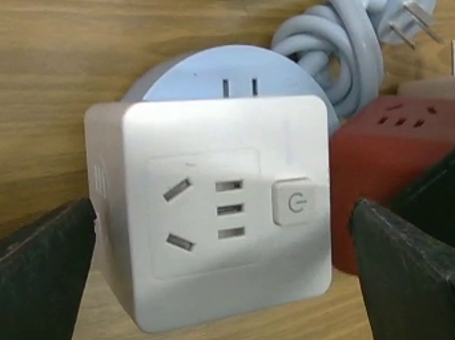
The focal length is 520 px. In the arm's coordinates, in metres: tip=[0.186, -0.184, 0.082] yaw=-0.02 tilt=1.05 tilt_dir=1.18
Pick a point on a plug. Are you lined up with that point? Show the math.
Plug: at (208, 189)
Spot straight below the gripper: (222, 210)
Error right in the picture: about -0.011 m
Error up in the picture: about 0.007 m
Picture right, in the arm's axes = (cos(yaw), sin(yaw)) = (cos(-0.02), sin(-0.02)) = (1.000, -0.020)
Picture up, in the arm's axes = (-sin(yaw), cos(yaw)) = (0.020, 1.000)
Move = error right * picture right + error up * picture up = -0.011 * (1.000, -0.020) + 0.007 * (0.020, 1.000) = (-0.011, 0.007) m
Target = tip + move = (0.186, -0.184) + (-0.011, 0.007) = (0.175, -0.177) m
Length of the move = sqrt((-0.011)^2 + 0.007^2) = 0.013 m
Lined up (within 0.02 m)? 0.013 < 0.02, so yes
